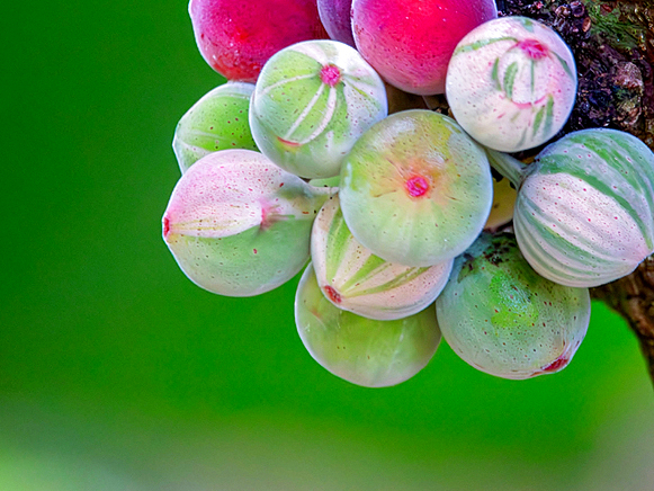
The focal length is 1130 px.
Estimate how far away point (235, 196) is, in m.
0.217
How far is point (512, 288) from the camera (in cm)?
21.4
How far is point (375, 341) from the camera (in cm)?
22.3
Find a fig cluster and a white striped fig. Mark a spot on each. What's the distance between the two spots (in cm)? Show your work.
Fig cluster: pixel (402, 162), depth ≈ 19.8 cm
White striped fig: pixel (240, 223), depth ≈ 21.6 cm
Gap across the image ≈ 3.2 cm
Depth gap = 21.6 - 19.8 = 1.8 cm
Total distance = sqrt(gap across the image^2 + depth gap^2) = sqrt(3.2^2 + 1.8^2) = 3.7 cm
